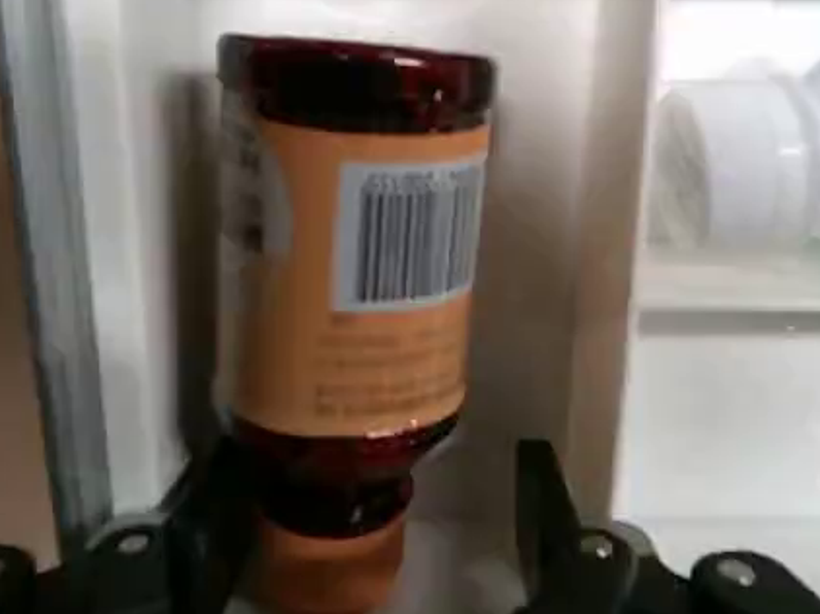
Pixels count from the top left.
How far is the brown bottle at (x=348, y=374) displaced vertically from the end effector's aim, in the end effector frame?
=> 0.034 metres up
What's the lateral misalignment of the brown bottle at (x=348, y=374) relative to the jaws?
=> 0.003 metres left
